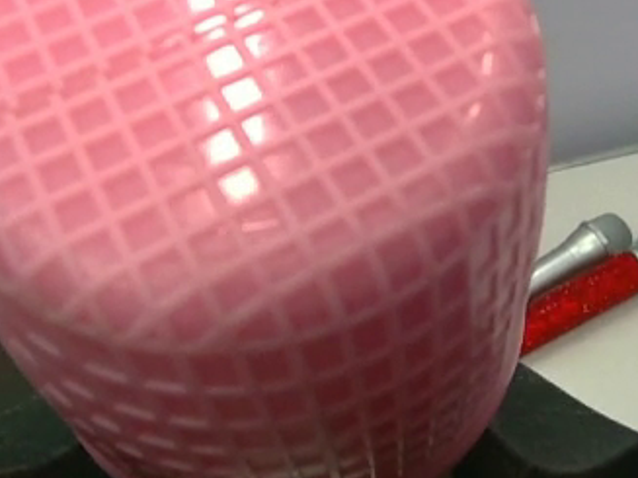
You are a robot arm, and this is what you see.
From the viewpoint of this photo, the spot at pixel (211,4) is 0.06 m away.
The distance of the spot at pixel (311,231) from the spot at pixel (557,61) is about 0.82 m.
The camera sees the spot at pixel (350,408) at a depth of 0.06 m.
The depth at the spot at pixel (564,369) is 0.68 m.
